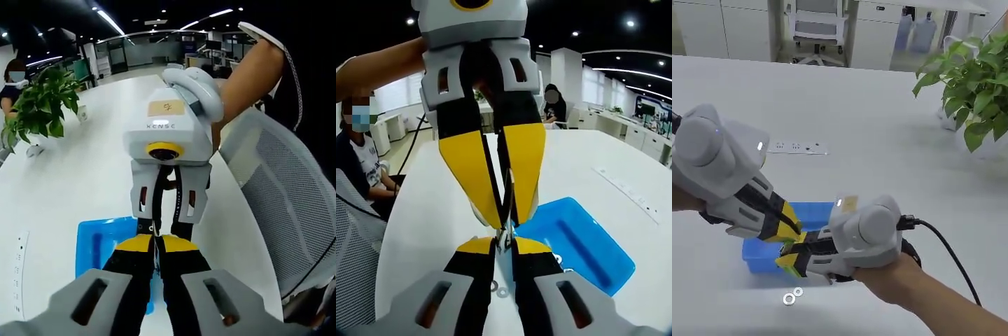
From the camera's point of view, which is nearer: the surface at (168, 112) or the surface at (98, 258)? Answer: surface at (168, 112)
How far is the surface at (144, 111) from me, looking through this camera? Report lengths in centimetres. A rough figure will do. Number only. Answer: 10
Camera distance of the surface at (92, 92)? Report lengths in centimetres. A rough figure will do. Number only. Answer: 116
